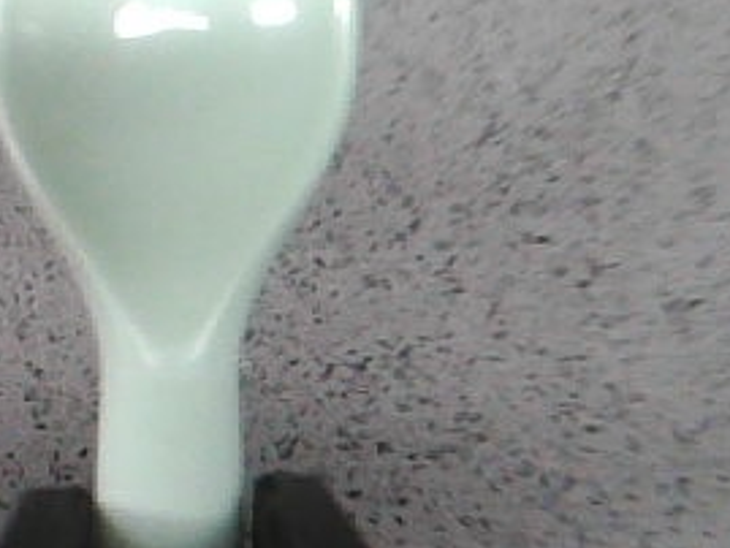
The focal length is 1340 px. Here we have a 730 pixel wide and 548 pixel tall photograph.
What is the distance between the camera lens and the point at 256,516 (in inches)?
4.33

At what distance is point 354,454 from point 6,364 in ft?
0.23

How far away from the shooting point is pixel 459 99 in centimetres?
29.0

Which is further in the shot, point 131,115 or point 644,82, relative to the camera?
point 644,82

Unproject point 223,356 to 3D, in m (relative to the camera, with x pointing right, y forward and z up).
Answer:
(-0.012, 0.115, -0.007)

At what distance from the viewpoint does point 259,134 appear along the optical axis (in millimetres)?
114

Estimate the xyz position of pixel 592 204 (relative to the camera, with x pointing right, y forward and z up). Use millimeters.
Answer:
(47, 291, 15)

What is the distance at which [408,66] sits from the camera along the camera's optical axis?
0.29m

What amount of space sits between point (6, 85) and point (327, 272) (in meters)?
0.17

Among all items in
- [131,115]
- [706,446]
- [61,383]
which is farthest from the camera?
[706,446]

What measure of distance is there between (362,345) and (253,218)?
16.3cm

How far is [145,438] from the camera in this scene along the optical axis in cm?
11.3

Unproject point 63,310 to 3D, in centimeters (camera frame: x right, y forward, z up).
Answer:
(-6.0, 26.6, -0.8)

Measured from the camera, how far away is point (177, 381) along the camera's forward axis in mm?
113

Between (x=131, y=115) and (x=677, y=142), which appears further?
(x=677, y=142)

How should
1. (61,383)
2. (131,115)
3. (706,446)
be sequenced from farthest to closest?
1. (706,446)
2. (61,383)
3. (131,115)

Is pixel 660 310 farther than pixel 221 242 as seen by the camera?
Yes

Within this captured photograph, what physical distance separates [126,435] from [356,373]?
163 millimetres

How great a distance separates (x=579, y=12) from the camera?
11.75 inches

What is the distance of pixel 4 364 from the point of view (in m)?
0.26

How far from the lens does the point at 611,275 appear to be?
0.948 ft
